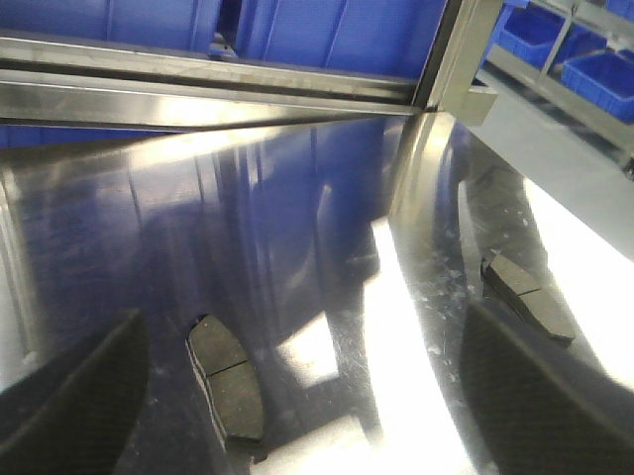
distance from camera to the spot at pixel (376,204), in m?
About 0.549 meters.
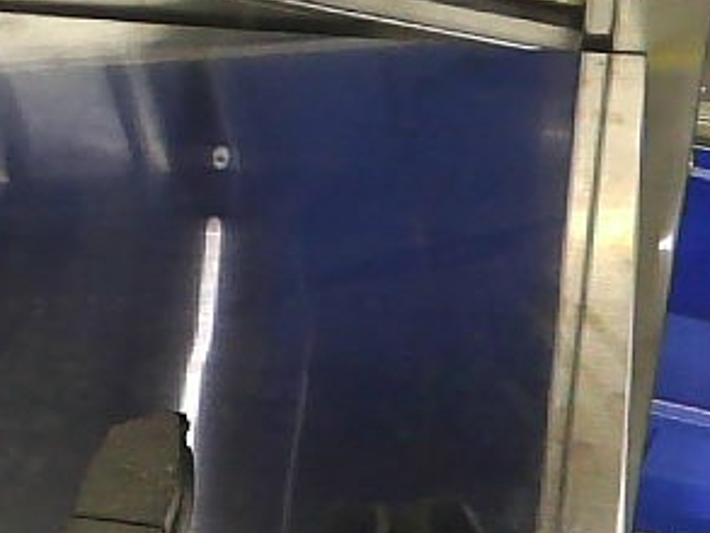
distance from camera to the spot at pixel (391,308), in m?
About 0.486 meters.
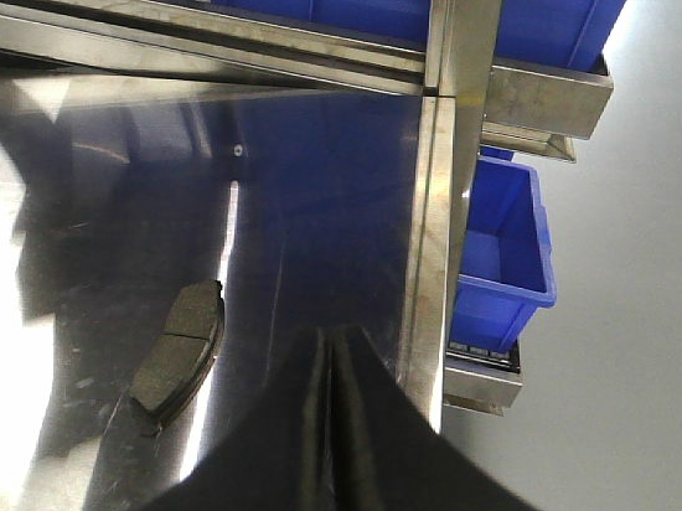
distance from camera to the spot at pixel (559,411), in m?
About 1.288 meters.
